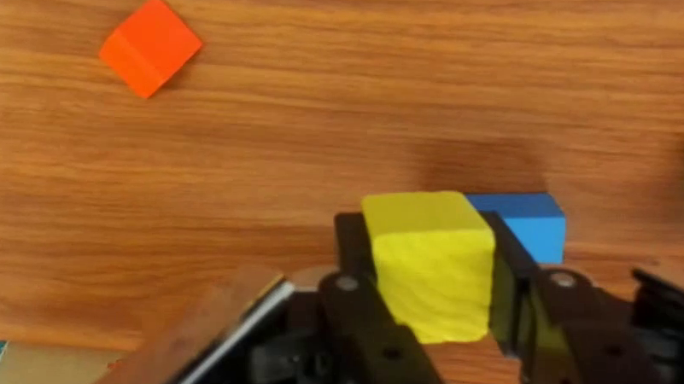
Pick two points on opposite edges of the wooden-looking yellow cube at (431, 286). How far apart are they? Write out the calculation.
Real span ≈ 4.1 cm
Edge pixels: (426, 192), (435, 344)
Span in the image = √((435 − 426)² + (344 − 192)²) = 152 px
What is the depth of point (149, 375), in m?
0.097
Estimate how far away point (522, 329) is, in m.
0.135
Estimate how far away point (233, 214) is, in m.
0.326
